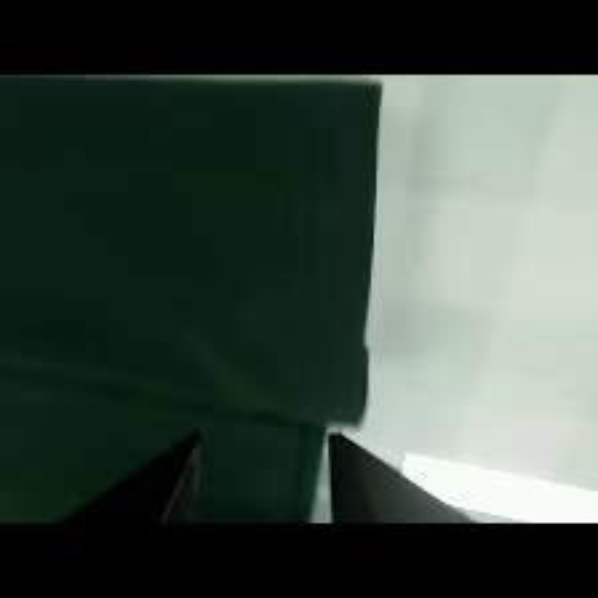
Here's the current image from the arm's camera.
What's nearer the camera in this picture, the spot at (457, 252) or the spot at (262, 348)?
spot at (457, 252)

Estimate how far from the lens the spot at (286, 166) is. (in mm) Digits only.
220

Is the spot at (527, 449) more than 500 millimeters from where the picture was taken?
no

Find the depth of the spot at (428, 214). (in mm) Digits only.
217

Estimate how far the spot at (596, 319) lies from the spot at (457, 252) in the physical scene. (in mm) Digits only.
57

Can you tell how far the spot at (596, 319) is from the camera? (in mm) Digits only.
225

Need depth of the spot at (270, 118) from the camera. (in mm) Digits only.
213

